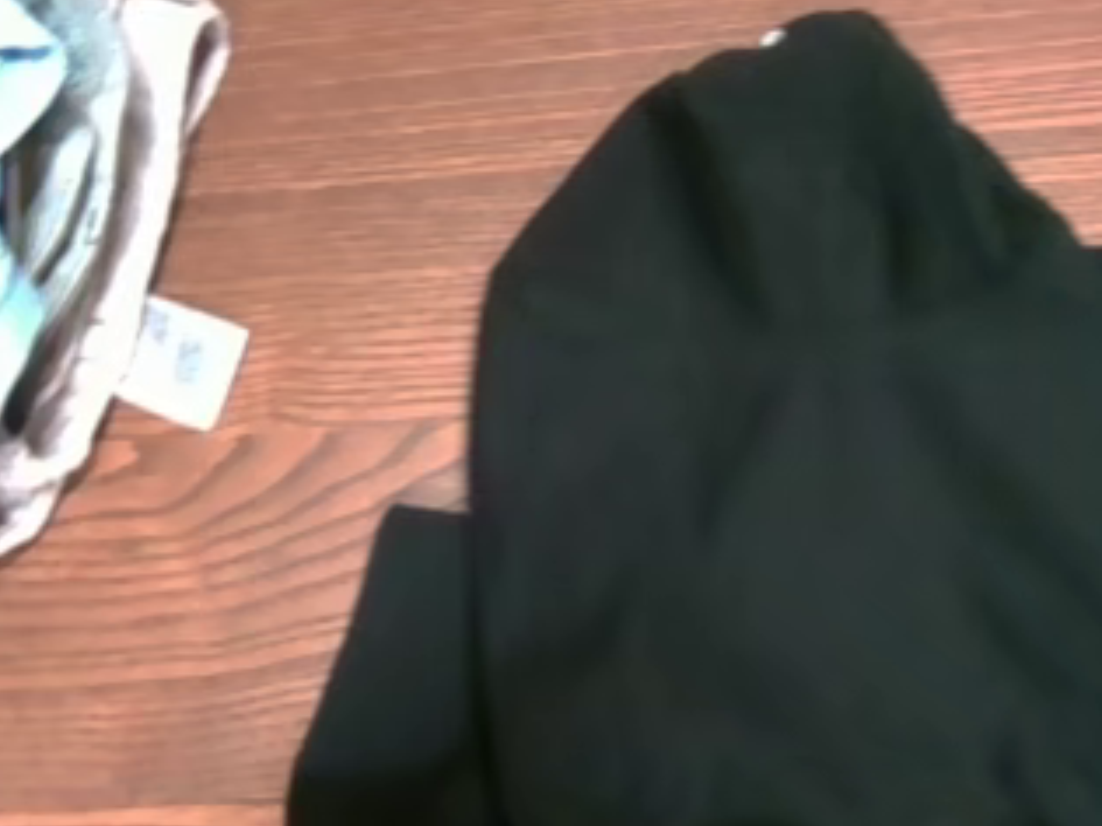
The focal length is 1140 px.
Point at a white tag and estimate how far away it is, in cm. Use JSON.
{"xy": [190, 348], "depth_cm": 39.1}
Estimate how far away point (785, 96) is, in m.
0.373
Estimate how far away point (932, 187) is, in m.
0.375
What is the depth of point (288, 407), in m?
0.389
